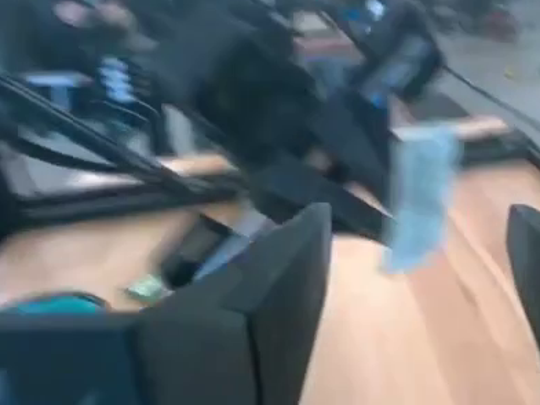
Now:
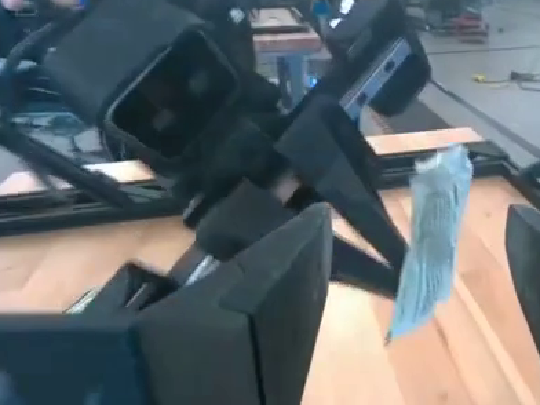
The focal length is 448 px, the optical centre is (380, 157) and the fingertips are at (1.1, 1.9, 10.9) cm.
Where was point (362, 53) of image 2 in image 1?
[387, 50]
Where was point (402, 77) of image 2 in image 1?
[419, 68]
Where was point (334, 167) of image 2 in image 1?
[355, 142]
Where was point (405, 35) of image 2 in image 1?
[423, 32]
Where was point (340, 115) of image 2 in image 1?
[362, 100]
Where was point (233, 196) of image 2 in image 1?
[277, 165]
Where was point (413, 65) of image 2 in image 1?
[428, 56]
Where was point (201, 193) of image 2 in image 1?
[254, 163]
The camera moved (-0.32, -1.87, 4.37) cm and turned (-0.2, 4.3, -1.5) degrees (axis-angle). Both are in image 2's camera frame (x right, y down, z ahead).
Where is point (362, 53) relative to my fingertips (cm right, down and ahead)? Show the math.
Same point in image 1: (387, 50)
Lens distortion: small
Corrected for the turn = (387, 50) rotated by (0.2, -4.3, 1.5) degrees = (356, 48)
Disparity in x = 356 − 362 = -6 px, too small to triangulate
Depth by eye ≈ 20.8 cm
Right of the camera = (x − centre x) × depth ÷ focal length = (362 − 380) × 20.8 ÷ 448 = -0.8 cm
Down from the camera = (y − centre y) × depth ÷ focal length = (53 − 157) × 20.8 ÷ 448 = -4.8 cm
Offset = (right, down, depth) − fingertips = (-0.8, -4.8, 20.8) − (1.1, 1.9, 10.9) = (-1.9, -6.7, 9.9) cm
Would the fingertips close on that exact spot? no
